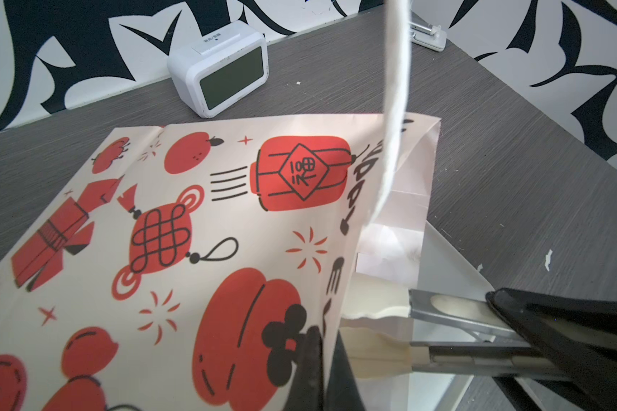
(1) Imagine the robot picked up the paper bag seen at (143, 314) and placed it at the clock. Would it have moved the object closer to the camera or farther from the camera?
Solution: Farther.
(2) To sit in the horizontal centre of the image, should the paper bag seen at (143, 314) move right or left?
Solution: Right.
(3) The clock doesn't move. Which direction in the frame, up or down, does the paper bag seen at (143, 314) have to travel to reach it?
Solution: Up.
